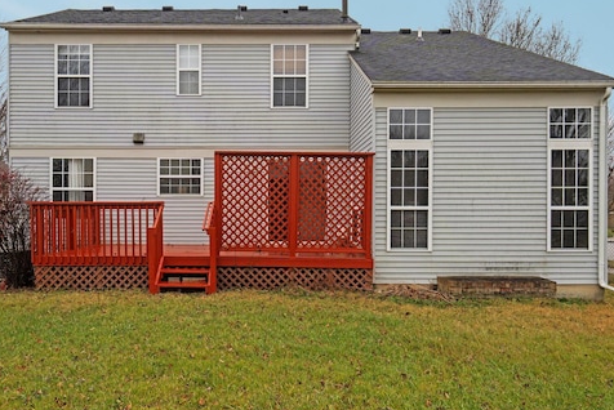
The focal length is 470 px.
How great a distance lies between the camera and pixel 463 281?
846cm

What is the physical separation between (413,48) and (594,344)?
8205 millimetres

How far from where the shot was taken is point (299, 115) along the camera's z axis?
1146 centimetres

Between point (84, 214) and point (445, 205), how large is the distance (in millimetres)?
6655

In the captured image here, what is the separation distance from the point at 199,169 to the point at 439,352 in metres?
7.71

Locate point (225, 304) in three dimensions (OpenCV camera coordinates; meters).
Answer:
(-1.22, 1.48, 6.83)

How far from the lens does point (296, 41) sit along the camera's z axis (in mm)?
11451

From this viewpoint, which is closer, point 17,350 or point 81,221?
point 17,350

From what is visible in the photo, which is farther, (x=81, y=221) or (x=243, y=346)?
(x=81, y=221)

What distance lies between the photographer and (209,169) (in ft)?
36.7

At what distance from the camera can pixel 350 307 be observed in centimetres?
703

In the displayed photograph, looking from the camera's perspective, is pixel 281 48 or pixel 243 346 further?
pixel 281 48

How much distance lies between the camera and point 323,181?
27.2 ft

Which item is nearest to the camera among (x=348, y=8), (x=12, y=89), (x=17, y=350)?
(x=17, y=350)

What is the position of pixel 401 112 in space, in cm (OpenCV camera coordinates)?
(172, -168, 889)

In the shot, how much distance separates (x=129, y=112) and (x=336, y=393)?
9.30 metres

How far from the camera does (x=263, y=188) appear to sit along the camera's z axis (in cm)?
830

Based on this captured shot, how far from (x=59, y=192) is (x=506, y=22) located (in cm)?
2021

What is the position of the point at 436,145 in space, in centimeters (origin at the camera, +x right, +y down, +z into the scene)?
(235, -109, 888)

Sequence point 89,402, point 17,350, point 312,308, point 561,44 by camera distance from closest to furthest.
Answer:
point 89,402
point 17,350
point 312,308
point 561,44

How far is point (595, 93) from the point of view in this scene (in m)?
9.00

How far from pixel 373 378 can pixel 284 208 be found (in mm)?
4401

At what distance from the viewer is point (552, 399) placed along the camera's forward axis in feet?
13.1
